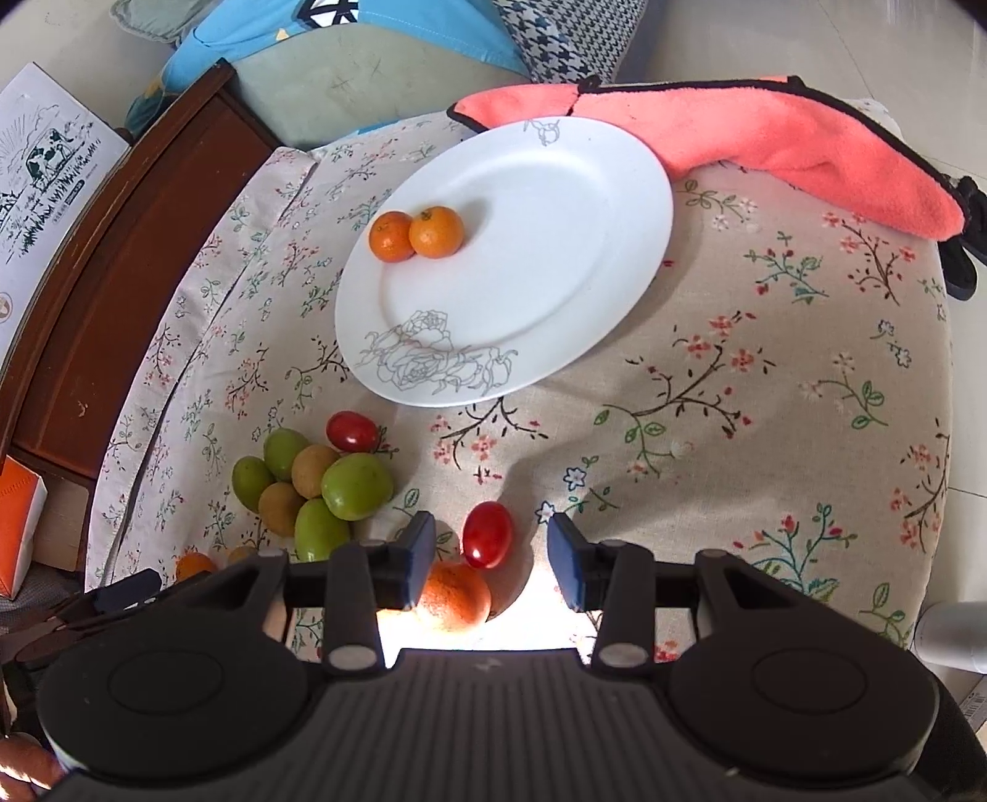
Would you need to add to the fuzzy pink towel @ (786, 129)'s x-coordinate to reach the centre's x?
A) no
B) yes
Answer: A)
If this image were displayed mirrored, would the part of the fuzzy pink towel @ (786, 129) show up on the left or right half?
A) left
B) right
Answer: A)
